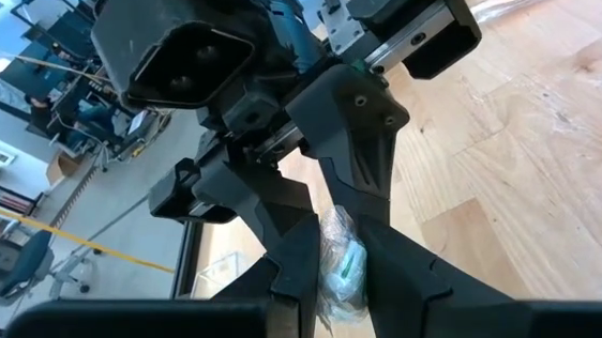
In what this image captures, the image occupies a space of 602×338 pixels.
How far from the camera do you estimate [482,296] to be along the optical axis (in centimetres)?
5.8

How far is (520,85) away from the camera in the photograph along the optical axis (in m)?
0.284

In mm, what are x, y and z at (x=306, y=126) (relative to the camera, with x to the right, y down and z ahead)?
(2, -16, 135)

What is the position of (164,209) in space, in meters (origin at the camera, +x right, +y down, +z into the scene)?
(-0.074, 0.022, 0.188)

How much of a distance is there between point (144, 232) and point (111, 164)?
2252 millimetres

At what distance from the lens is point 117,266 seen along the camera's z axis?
2.823 metres

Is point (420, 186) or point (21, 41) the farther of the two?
point (21, 41)

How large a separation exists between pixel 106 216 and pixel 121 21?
411.9cm

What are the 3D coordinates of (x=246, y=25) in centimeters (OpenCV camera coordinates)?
(-2.1, -5.5, 13.2)

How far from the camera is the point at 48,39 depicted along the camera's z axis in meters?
3.701

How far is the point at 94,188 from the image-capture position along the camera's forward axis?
4.561 meters

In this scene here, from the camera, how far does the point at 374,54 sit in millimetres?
141

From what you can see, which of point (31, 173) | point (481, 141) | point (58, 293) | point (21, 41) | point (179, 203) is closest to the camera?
point (179, 203)

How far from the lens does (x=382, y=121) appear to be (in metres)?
0.150

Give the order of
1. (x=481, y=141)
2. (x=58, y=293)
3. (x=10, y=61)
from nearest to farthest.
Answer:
(x=481, y=141) → (x=58, y=293) → (x=10, y=61)

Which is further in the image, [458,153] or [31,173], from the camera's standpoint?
[31,173]

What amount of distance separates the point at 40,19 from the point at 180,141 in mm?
2295

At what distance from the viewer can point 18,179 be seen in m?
4.853

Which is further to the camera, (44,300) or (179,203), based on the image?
(44,300)

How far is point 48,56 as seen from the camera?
3.763 metres

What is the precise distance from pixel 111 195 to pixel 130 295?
1.918 metres

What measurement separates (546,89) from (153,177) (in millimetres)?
3544

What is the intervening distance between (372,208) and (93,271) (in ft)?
11.967
